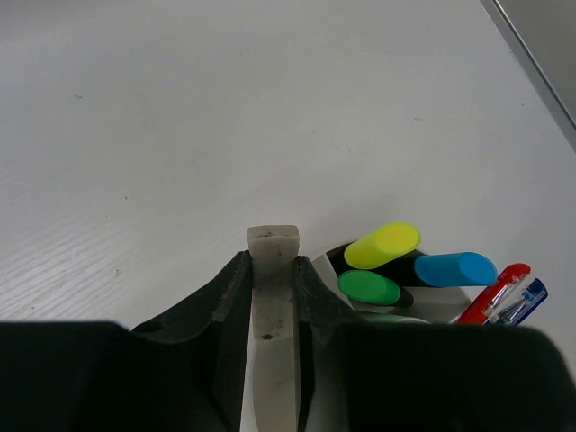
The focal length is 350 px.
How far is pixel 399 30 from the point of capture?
0.352 metres

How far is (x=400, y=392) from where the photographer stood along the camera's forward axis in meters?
0.030

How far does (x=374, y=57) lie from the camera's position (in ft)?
1.103

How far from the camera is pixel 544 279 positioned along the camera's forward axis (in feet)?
1.176

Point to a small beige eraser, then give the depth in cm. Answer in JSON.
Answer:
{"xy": [273, 238], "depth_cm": 14.2}

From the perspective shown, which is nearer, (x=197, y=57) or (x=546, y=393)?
(x=546, y=393)

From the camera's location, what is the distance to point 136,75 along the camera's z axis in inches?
10.29

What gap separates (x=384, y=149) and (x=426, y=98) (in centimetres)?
8.0

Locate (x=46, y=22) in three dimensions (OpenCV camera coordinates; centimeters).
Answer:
(-16.9, -14.2, 24.7)

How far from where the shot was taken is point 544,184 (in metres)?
0.382

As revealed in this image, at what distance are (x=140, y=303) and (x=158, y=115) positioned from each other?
13.7 cm

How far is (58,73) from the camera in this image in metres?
0.244

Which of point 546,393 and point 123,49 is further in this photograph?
point 123,49

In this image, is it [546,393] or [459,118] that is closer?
[546,393]

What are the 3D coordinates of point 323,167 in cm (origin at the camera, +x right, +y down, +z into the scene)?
(3.3, -4.6, 29.9)

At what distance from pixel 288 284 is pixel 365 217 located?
17.2cm

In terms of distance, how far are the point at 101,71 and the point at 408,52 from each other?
0.282 meters

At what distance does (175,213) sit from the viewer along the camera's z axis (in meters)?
0.254
